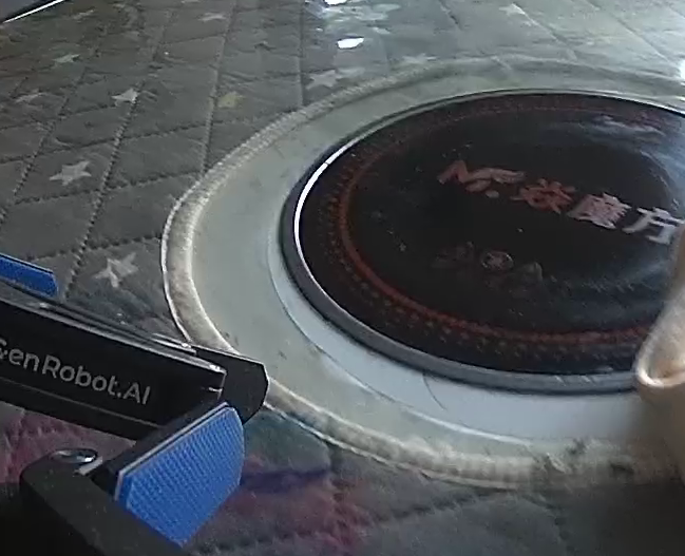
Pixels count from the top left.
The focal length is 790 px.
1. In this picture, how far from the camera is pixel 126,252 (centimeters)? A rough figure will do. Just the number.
34
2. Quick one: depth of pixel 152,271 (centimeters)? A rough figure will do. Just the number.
32
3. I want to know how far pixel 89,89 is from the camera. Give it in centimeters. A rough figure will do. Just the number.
51
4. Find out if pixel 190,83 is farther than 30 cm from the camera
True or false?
true
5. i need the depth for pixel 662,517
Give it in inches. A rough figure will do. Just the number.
8
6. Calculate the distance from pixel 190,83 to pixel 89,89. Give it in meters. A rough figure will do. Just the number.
0.08
